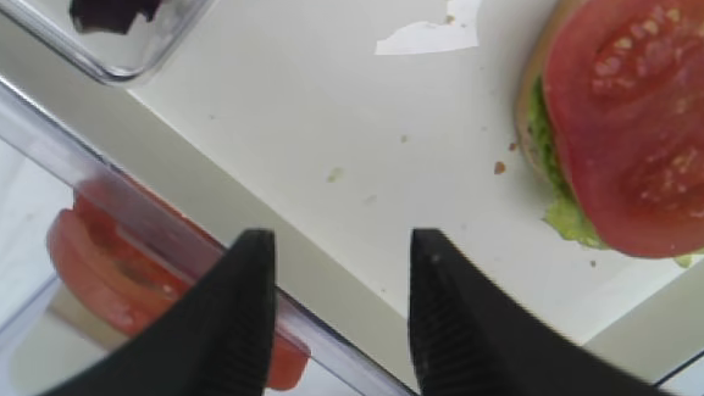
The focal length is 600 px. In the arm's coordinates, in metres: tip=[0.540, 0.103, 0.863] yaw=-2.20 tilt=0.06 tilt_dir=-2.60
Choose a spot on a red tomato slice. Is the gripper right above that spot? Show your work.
Red tomato slice: pixel (637, 65)
Where the gripper would land: (326, 128)
Offset right in the picture ≈ 0.081 m
Offset up in the picture ≈ 0.028 m
Picture right, in the arm's axes = (cos(yaw), sin(yaw)) = (cos(-2.20), sin(-2.20)) = (-0.589, -0.808)
Picture up, in the arm's axes = (-sin(yaw), cos(yaw)) = (0.808, -0.589)
Move = offset right × picture right + offset up × picture up = 0.081 × (-0.589, -0.808) + 0.028 × (0.808, -0.589) = (-0.025, -0.082) m
Target = tip + move = (0.540, 0.103) + (-0.025, -0.082) = (0.515, 0.021) m
Length of the move = √((-0.025)² + (-0.082)²) = 0.086 m
Lined up (within 0.02 m)? 0.086 ≥ 0.02, so no
